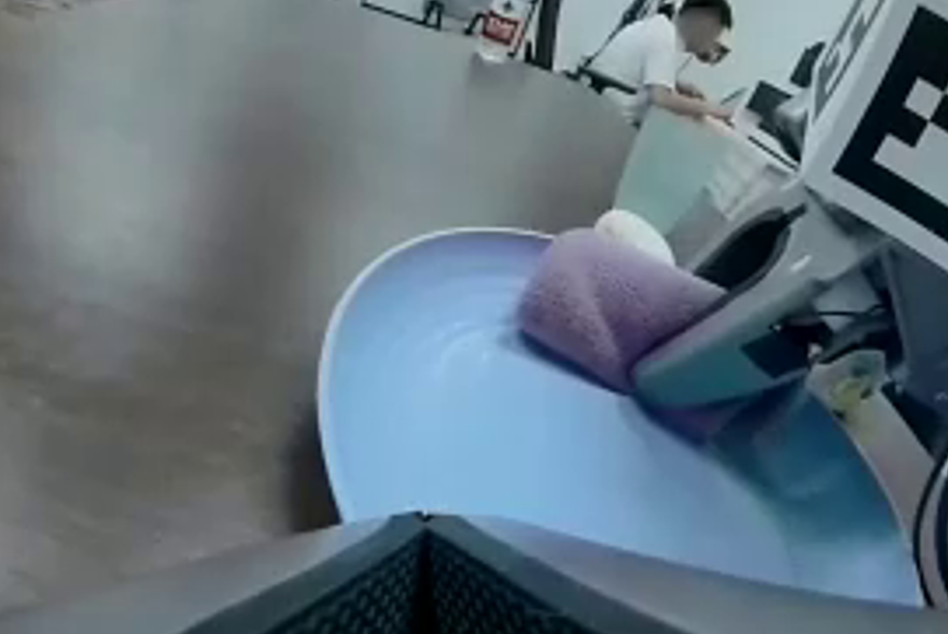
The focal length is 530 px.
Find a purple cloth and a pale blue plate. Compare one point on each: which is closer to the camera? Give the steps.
Purple cloth: at (603, 306), depth ~ 21.8 cm
Pale blue plate: at (439, 411), depth ~ 18.7 cm
Comparison: 18.7 < 21.8
Closer to the camera: pale blue plate
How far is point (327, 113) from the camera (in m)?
0.423
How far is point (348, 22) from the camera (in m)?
0.808
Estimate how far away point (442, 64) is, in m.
0.750
